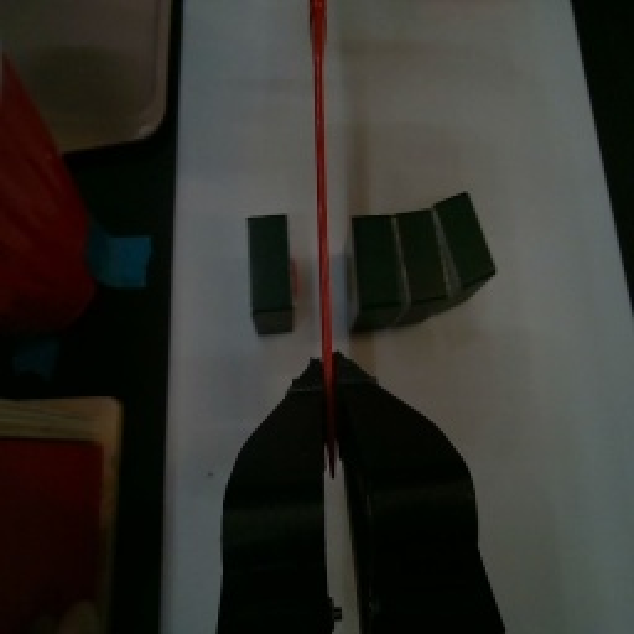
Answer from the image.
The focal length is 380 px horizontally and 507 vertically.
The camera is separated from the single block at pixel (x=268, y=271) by 0.174m.
